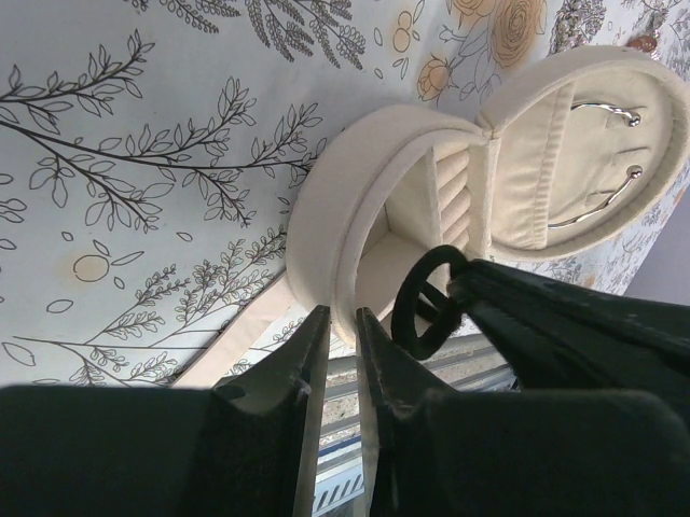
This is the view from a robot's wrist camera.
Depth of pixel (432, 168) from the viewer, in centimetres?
14.2 cm

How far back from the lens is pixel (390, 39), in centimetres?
15.1 cm

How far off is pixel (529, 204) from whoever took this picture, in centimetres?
19.5 cm

